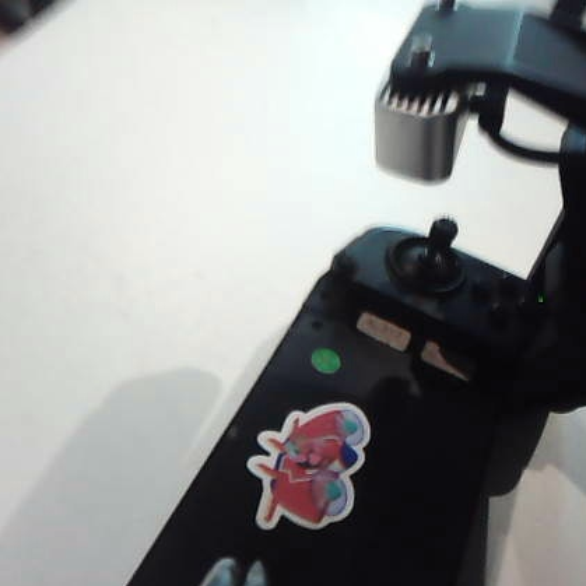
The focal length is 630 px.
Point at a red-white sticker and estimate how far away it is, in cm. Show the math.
Pixel: (311, 466)
Endpoints: (248, 466), (361, 466)
Apparent span = 361 - 248 = 113 px
True span ≈ 3.5 cm
Distance from the camera = focal length * true span / apparent span = 630 * 3.5 / 113 = 19.5 cm
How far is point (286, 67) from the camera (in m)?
0.372
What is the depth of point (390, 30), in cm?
43.2
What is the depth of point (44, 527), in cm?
18.8
